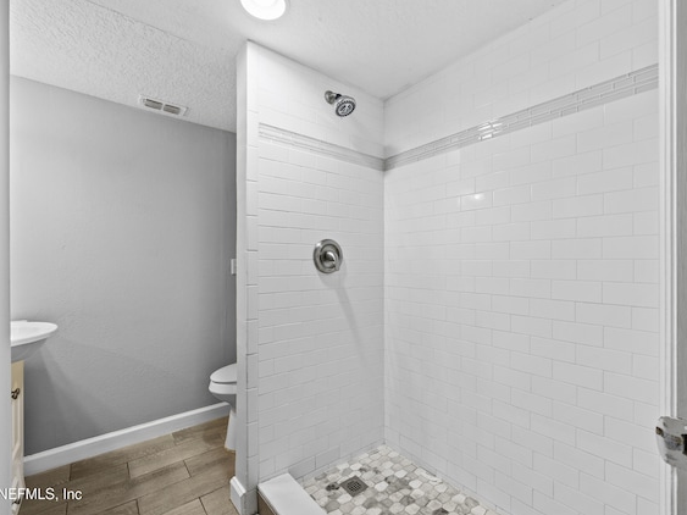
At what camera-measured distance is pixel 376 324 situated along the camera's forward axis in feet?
6.95

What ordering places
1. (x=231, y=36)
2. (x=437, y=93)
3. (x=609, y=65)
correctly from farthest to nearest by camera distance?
1. (x=437, y=93)
2. (x=231, y=36)
3. (x=609, y=65)

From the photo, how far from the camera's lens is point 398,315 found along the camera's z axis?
2070mm

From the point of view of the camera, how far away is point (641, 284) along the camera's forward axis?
3.91 ft

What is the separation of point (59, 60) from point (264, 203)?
4.36 feet

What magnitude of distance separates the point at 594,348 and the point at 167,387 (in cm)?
249

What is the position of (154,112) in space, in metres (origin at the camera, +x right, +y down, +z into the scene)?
(-1.31, -1.00, 2.30)

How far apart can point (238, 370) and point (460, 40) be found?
1.96 meters

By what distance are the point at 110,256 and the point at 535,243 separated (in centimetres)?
242

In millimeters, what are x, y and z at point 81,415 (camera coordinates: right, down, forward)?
(-1592, 958, 2013)

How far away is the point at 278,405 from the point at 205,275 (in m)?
1.25

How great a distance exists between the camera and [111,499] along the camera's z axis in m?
1.65

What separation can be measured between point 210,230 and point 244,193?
1.08 meters

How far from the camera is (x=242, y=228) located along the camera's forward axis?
5.33 ft

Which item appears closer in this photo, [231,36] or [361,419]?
[231,36]

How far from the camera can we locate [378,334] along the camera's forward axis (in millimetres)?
2131

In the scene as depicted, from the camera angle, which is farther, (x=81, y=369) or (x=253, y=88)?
(x=81, y=369)

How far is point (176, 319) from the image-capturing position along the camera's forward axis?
2379 mm

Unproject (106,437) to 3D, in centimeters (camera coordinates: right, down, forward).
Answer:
(-147, 112, 207)

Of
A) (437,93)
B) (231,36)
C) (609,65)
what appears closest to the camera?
(609,65)

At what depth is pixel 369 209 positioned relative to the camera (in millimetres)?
2100

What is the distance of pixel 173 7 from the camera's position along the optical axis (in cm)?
142
